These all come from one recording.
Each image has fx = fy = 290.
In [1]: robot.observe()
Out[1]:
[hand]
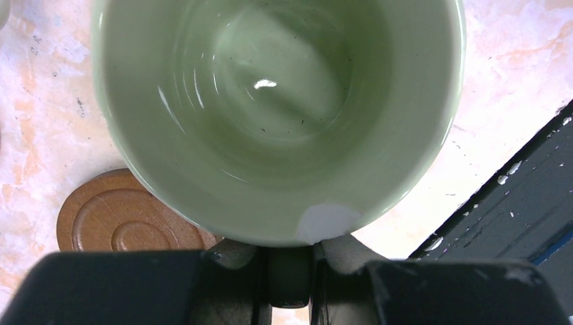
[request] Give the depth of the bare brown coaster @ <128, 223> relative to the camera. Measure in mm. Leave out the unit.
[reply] 191
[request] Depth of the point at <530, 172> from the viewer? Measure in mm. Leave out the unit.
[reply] 177
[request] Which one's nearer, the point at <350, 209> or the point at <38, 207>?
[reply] point at <350, 209>
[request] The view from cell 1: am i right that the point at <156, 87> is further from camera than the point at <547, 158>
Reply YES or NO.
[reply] NO
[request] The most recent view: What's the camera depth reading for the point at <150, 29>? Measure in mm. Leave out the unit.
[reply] 94
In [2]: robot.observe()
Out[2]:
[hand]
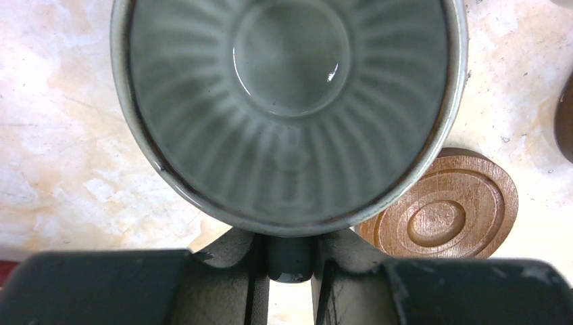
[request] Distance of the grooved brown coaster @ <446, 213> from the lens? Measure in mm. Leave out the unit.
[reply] 199
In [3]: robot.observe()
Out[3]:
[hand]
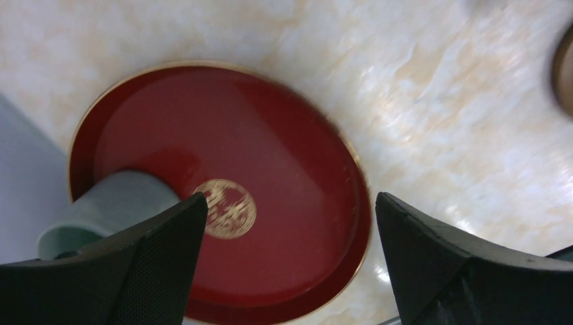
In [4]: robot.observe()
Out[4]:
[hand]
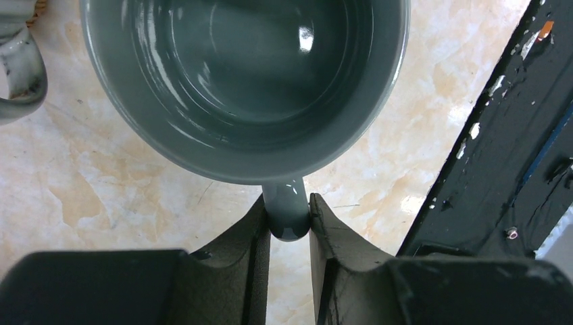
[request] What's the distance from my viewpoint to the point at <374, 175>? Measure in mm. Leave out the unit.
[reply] 211
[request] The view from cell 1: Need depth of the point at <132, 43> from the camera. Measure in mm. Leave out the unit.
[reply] 88
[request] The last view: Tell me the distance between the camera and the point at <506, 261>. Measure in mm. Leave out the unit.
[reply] 33
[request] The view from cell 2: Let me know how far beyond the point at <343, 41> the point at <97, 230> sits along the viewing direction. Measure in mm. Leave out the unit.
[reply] 83
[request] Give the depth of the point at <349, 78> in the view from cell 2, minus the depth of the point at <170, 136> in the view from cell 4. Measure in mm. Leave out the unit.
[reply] 21
